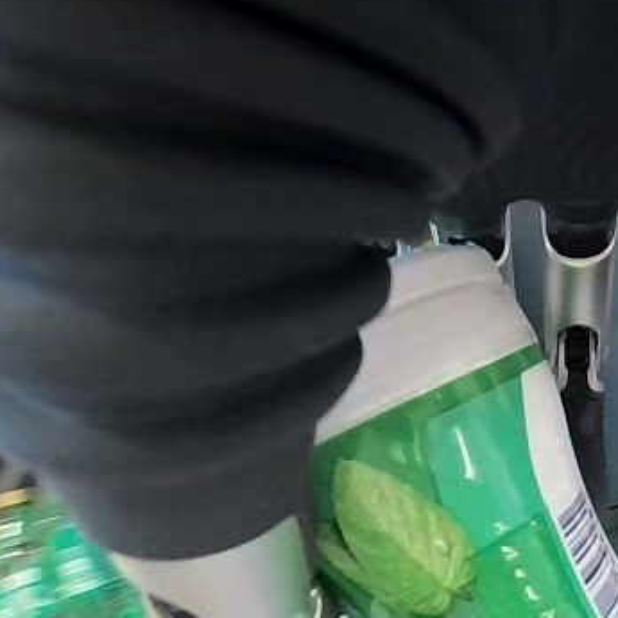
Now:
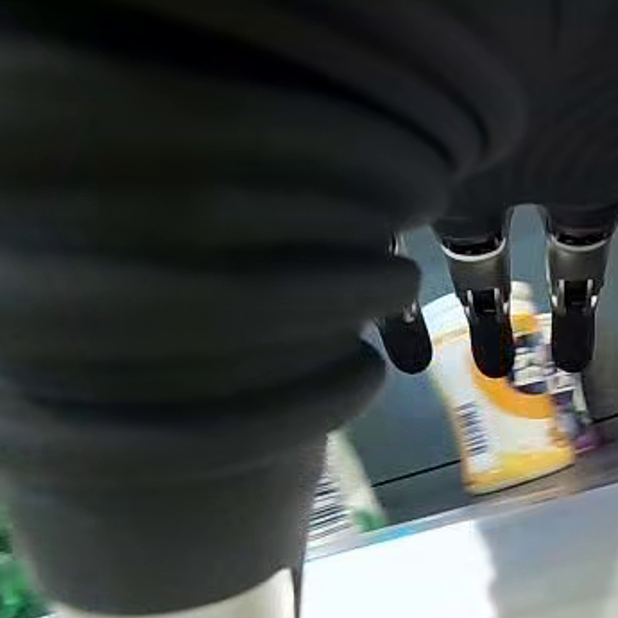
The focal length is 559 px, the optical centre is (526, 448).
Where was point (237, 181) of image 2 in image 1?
on the gripper
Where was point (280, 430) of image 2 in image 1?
on the gripper
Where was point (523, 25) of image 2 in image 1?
on the gripper
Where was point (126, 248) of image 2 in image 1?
on the gripper
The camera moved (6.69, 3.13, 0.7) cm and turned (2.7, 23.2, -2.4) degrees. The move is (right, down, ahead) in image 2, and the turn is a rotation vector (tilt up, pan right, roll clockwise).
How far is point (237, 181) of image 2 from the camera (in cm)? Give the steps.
In image 1: it moves with the camera, so can't triangulate
Estimated depth: about 4.5 cm
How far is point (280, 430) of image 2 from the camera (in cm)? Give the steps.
In image 1: it moves with the camera, so can't triangulate
Estimated depth: about 6.2 cm
